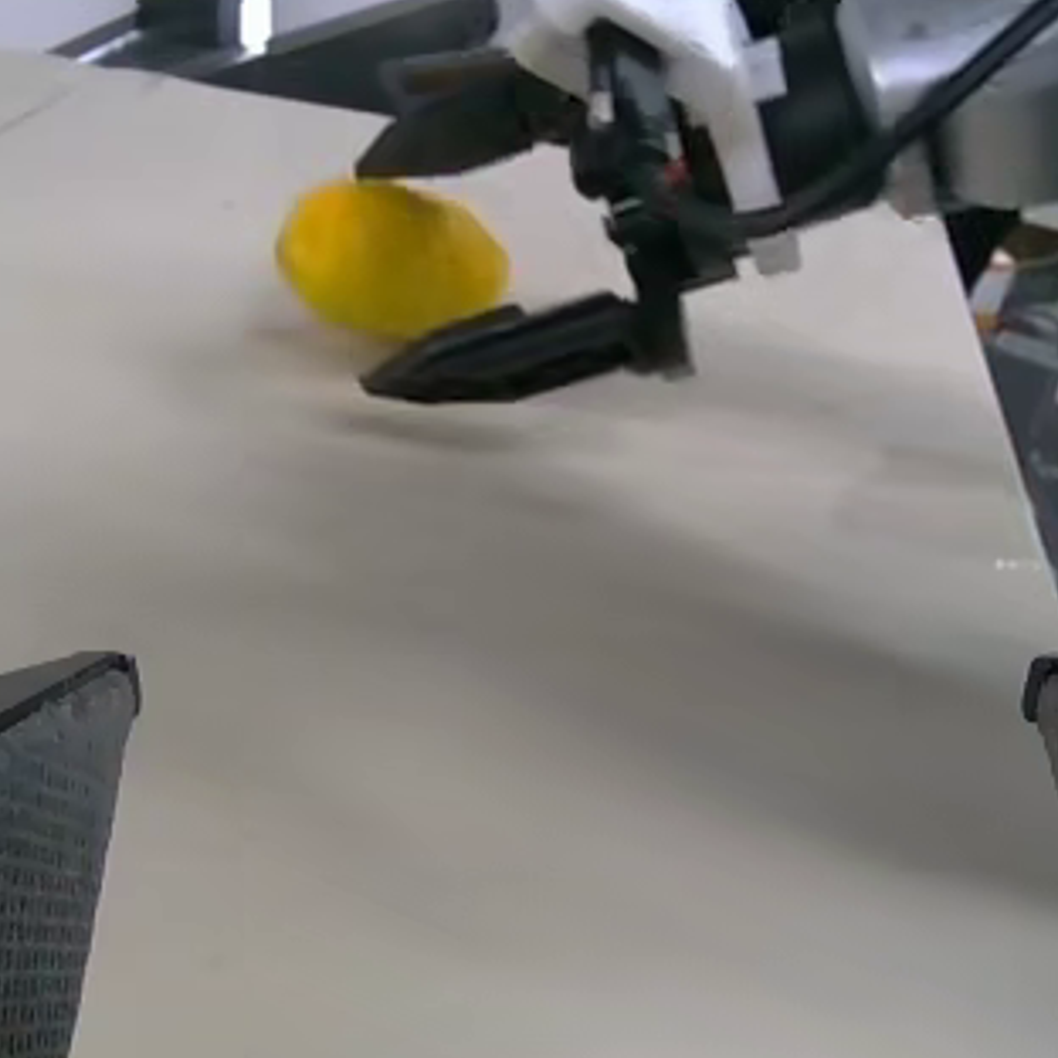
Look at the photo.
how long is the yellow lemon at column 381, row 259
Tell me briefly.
6.6 cm, roughly.
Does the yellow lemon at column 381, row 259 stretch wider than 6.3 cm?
nope
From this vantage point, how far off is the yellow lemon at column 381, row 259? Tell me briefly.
About 37.8 cm.
